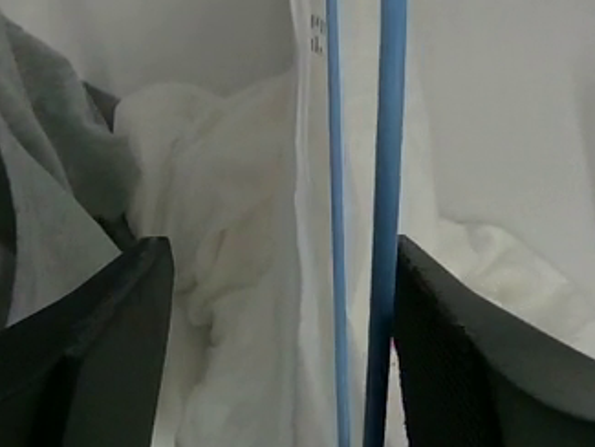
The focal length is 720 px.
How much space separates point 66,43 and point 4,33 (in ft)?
0.697

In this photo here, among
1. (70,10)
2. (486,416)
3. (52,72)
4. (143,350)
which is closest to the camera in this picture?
(486,416)

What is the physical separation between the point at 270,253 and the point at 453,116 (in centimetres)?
17.1

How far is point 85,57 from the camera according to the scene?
1.652 feet

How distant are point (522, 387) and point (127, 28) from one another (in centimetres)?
48.4

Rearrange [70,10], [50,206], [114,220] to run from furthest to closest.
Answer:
[70,10]
[114,220]
[50,206]

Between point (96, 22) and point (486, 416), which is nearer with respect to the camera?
point (486, 416)

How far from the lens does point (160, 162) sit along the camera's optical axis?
0.484 metres

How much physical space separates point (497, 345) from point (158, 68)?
453 mm

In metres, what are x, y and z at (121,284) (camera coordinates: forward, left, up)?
(0.115, 0.028, -0.010)

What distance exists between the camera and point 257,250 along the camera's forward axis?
0.464 metres

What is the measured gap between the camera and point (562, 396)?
72 millimetres

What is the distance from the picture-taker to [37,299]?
0.289 metres

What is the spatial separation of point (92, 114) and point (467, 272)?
0.275 metres

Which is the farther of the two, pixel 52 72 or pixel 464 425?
pixel 52 72

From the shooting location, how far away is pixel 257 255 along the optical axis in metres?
0.461

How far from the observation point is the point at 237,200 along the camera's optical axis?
47.8cm

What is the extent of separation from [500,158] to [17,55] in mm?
340

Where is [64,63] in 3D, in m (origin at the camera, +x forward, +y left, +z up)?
(0.361, 0.121, 0.083)

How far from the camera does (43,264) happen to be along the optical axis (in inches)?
11.71

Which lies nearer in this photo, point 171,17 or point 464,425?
point 464,425

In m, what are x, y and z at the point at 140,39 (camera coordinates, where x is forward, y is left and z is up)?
(0.508, 0.115, 0.134)

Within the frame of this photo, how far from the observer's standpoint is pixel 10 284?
0.275 m
